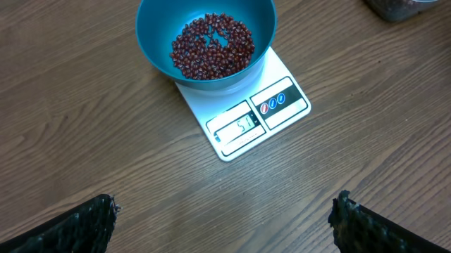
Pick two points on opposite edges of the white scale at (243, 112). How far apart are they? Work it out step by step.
Real size ≈ 15.0 cm
Edges: (200, 124), (289, 72)
Size in the image = √((289 - 200)² + (124 - 72)²) = 103 px
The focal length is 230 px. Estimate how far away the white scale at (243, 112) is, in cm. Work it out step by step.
Depth = focal length × real size / size in the image = 230 × 15.0 / 103 = 33.5 cm
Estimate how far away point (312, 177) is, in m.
0.318
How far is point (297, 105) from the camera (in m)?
0.329
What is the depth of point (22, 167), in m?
0.333
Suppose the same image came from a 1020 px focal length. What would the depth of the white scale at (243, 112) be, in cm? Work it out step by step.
Depth = focal length × real size / size in the image = 1020 × 15.0 / 103 = 148.5 cm
